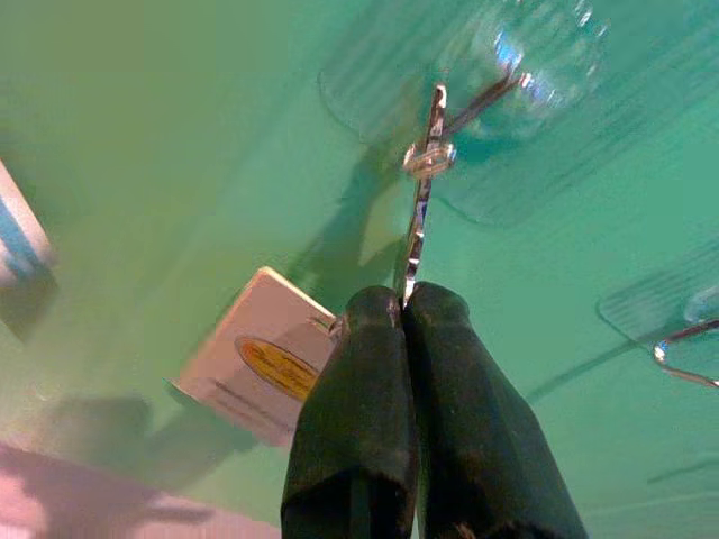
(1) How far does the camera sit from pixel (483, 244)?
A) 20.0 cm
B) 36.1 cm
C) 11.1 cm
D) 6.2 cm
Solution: C
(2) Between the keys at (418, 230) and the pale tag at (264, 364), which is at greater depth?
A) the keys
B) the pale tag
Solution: B
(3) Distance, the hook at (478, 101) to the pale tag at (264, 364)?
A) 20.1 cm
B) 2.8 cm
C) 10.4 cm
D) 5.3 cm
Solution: C
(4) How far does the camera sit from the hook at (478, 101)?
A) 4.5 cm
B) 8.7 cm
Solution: B
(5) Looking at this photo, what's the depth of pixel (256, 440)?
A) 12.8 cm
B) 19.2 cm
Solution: B
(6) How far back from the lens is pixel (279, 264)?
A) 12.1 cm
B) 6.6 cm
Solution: A
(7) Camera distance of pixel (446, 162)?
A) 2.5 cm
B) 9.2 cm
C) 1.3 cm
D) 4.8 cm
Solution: B
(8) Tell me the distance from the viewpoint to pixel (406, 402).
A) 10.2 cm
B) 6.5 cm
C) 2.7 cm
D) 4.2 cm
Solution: B
